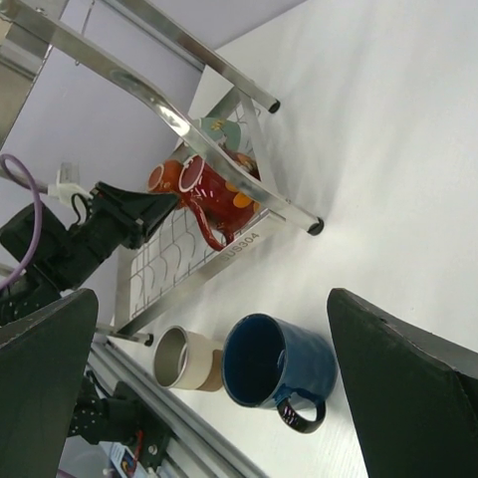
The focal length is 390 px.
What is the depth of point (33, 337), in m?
0.098
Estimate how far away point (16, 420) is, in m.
0.090
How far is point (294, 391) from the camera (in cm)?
35.3
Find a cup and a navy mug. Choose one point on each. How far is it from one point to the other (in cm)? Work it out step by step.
Cup: at (186, 363), depth ≈ 46.1 cm
Navy mug: at (257, 378), depth ≈ 42.4 cm
Gap across the image ≈ 8.0 cm
Depth gap = 46.1 − 42.4 = 3.7 cm
Straight-line distance = √(gap across the image² + depth gap²) = √(8.0² + 3.7²) = 8.8 cm
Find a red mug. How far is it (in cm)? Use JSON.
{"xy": [219, 206], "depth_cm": 49.4}
